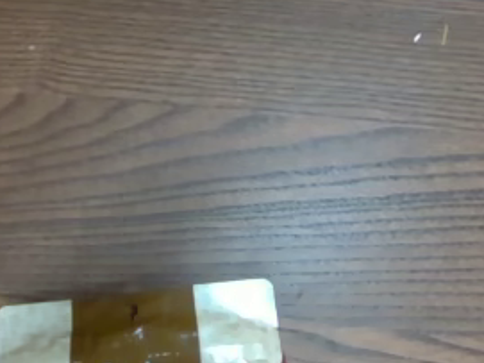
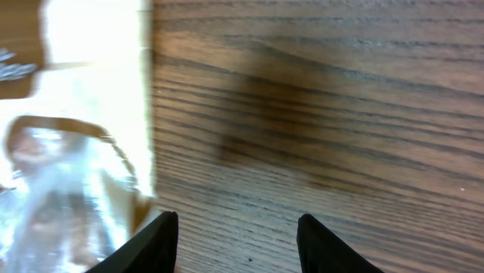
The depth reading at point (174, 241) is 92 mm.
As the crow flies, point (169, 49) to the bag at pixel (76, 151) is 85 mm.
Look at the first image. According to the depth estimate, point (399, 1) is 376 mm from the camera.
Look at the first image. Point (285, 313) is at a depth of 336 mm.
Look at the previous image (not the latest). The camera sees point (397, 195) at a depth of 354 mm.
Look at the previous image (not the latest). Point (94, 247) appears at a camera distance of 334 mm.
